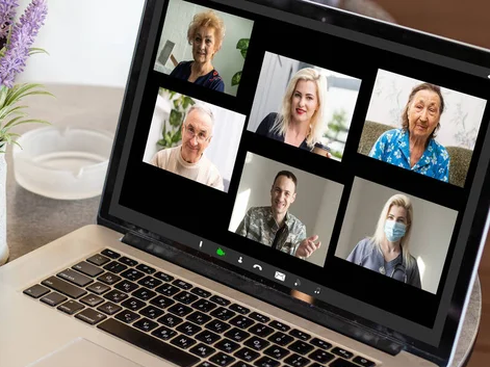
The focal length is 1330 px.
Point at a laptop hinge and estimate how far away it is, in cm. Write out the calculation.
Location: (263, 292)
Endpoints: (126, 234), (403, 348)
Span in pixels = √((403 − 126)² + (348 − 234)²) = 300 px
True span ≈ 25.3 cm
Depth = focal length × true span ÷ span in pixels = 1330 × 25.3 ÷ 300 = 112.2 cm
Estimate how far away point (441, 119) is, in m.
1.04
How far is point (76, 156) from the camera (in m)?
1.37
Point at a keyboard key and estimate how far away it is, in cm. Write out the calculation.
Location: (149, 343)
Endpoints: (102, 322), (196, 363)
Span in pixels = √((196 − 102)² + (363 − 322)²) = 103 px
True span ≈ 8.0 cm
Depth = focal length × true span ÷ span in pixels = 1330 × 8.0 ÷ 103 = 103.3 cm
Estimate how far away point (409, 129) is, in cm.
105.2
